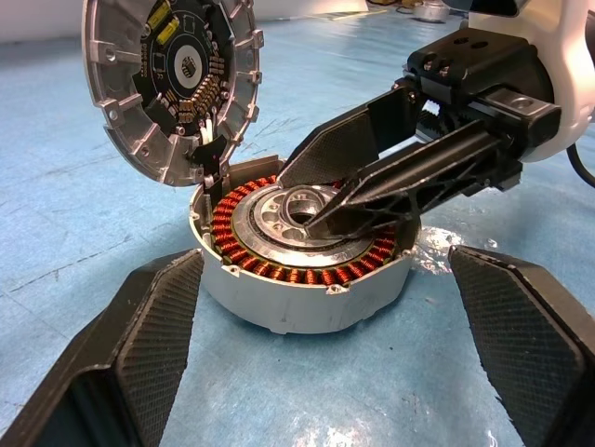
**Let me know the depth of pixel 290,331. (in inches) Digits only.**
5.1

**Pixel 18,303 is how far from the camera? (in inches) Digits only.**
5.7

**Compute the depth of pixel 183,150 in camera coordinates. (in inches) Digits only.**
5.8

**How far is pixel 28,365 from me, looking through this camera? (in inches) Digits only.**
4.9

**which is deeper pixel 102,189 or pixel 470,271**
pixel 102,189

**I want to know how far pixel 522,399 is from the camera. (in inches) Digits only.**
2.8

